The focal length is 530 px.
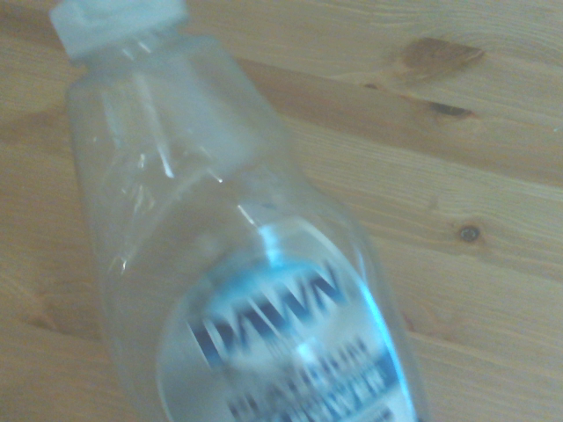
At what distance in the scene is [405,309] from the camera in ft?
0.932

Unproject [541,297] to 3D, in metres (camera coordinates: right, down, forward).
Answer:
(0.140, 0.043, 0.287)

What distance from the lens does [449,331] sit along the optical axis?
281mm

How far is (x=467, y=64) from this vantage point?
0.333 metres

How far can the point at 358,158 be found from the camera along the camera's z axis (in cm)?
31.3

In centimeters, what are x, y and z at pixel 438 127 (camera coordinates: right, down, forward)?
(9.5, -5.4, 32.0)

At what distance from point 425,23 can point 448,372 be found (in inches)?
8.46

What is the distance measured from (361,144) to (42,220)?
187 mm

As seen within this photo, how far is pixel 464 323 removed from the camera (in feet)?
0.925

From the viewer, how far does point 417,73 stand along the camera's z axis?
1.086 ft

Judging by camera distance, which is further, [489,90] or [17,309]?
[489,90]

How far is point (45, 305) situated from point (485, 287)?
0.235m

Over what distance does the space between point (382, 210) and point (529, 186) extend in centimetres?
8.6

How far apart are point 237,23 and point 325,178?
0.393 feet

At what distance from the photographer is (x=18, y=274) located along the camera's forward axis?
0.289 meters

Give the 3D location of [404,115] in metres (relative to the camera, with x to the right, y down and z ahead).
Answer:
(0.075, -0.061, 0.322)

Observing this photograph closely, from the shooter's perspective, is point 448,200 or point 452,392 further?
point 448,200

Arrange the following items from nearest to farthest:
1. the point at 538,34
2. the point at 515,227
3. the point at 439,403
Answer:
the point at 439,403, the point at 515,227, the point at 538,34

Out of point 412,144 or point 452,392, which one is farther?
point 412,144

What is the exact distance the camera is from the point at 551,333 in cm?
28.1

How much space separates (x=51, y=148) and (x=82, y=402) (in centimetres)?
14.5

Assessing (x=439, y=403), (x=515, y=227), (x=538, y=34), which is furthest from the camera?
(x=538, y=34)

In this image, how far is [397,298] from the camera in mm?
286
